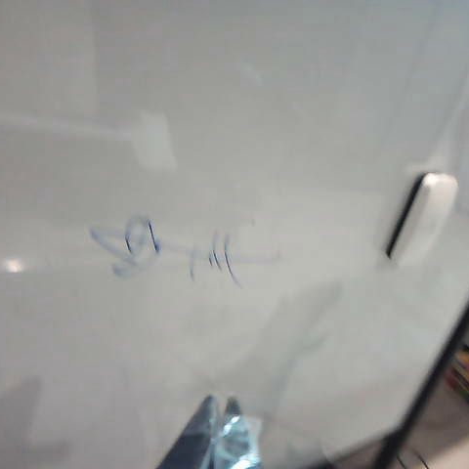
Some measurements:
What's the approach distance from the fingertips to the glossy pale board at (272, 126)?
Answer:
approx. 33.2 centimeters
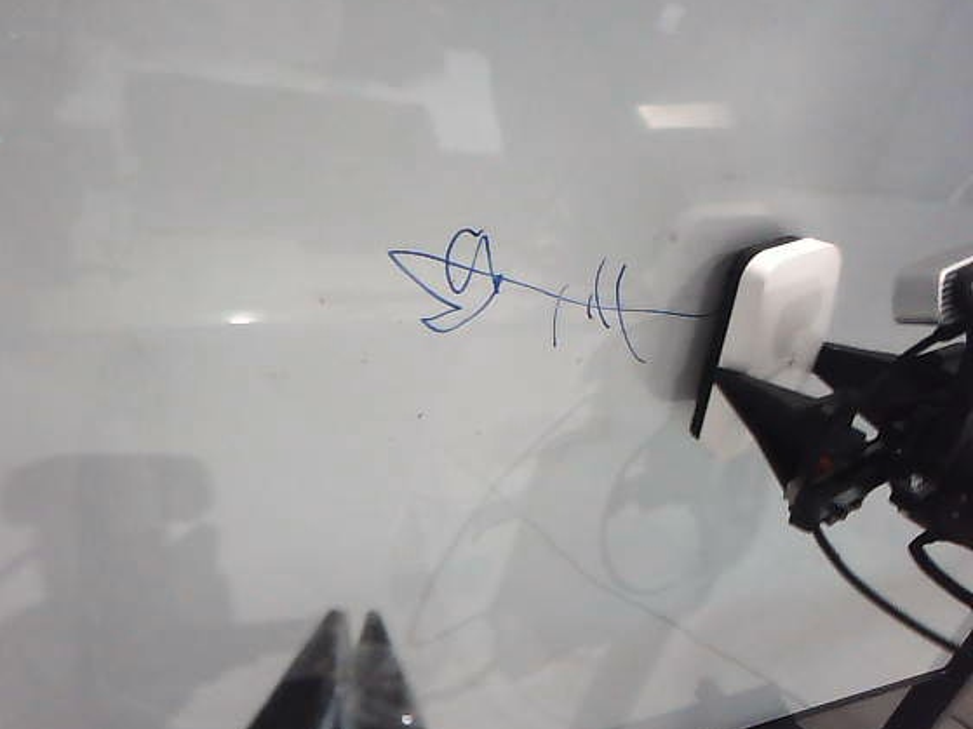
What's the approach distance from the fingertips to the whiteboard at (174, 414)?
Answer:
approx. 22.3 centimeters
